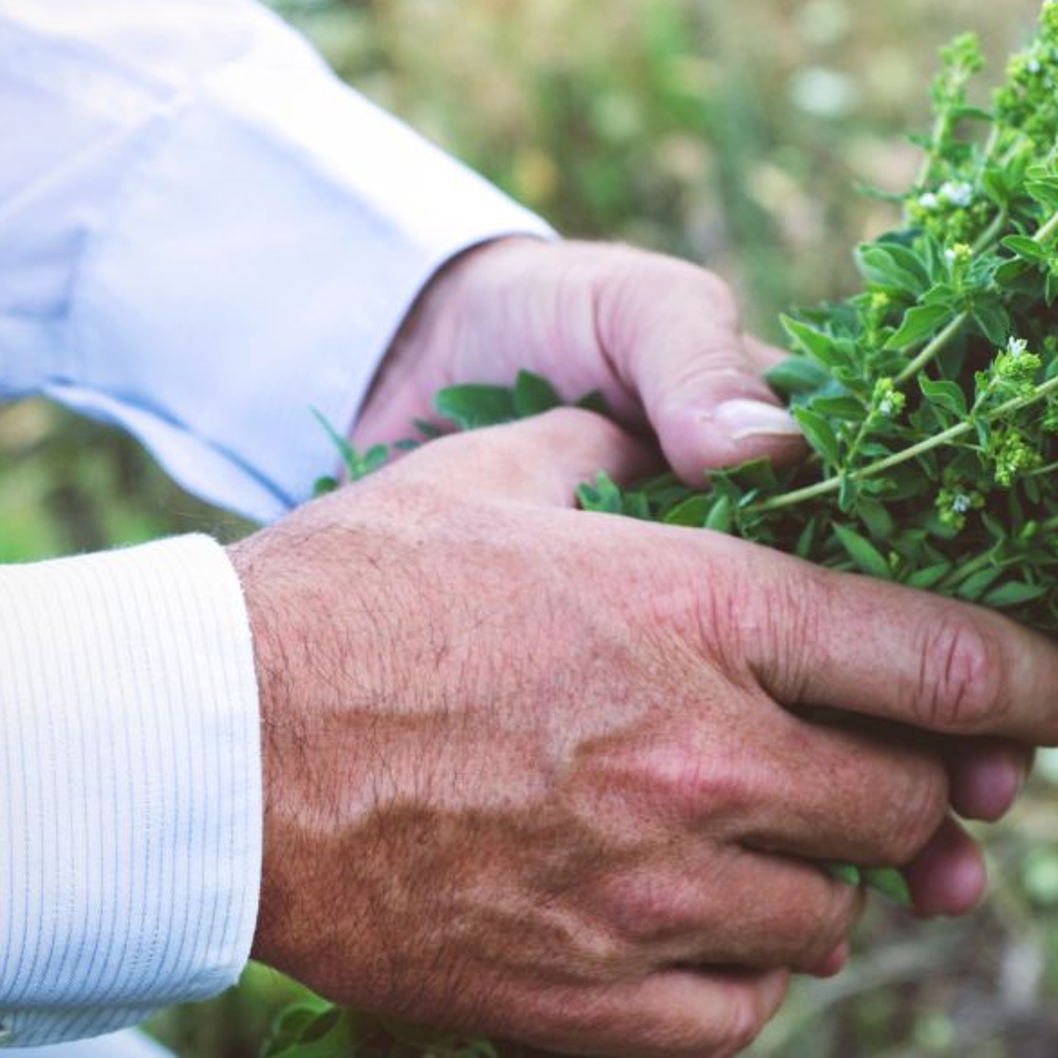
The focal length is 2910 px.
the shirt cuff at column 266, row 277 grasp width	2.5 in
